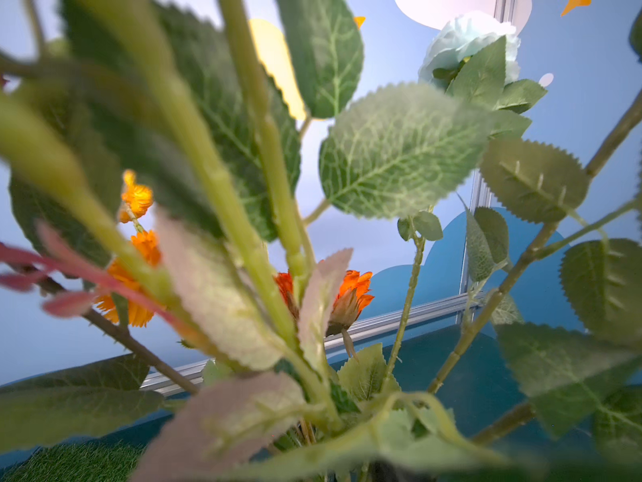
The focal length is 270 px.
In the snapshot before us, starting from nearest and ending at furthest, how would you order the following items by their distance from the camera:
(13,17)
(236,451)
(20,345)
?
(236,451), (13,17), (20,345)

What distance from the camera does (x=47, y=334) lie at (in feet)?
1.174

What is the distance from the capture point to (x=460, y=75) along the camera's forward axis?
21.2 centimetres

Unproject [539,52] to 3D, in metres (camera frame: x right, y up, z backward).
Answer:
(0.470, 0.380, -0.642)

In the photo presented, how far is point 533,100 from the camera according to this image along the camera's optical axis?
0.245m

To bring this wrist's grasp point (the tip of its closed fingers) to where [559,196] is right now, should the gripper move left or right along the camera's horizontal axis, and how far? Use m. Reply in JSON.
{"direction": "right", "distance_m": 0.101}

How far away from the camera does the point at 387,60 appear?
56.5 cm

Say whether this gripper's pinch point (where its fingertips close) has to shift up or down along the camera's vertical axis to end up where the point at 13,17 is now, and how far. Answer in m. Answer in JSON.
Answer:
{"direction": "up", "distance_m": 0.297}

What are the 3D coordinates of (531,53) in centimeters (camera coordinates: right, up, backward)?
(46.3, 38.7, -65.6)

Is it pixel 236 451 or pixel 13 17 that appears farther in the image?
pixel 13 17

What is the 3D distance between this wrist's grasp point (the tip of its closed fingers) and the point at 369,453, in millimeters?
28

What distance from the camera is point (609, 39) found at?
0.554 metres

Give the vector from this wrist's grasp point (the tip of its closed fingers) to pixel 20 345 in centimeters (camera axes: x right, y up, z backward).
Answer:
(-41.6, -7.8, -25.3)

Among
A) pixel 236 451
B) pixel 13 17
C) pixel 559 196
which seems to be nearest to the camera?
pixel 236 451

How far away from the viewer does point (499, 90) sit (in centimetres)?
20.2

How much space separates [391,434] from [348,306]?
125 mm

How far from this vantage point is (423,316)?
666 mm

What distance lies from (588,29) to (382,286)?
607mm

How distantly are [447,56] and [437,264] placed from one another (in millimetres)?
539

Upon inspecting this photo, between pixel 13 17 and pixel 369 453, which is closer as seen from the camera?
pixel 369 453

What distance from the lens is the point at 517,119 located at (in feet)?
0.644

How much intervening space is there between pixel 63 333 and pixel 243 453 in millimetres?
475

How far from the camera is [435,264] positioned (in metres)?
0.692

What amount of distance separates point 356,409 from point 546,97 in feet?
2.616

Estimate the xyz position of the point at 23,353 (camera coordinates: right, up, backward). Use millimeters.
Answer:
(-422, -147, -347)

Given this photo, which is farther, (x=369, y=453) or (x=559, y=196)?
(x=559, y=196)

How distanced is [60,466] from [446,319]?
32.14 inches
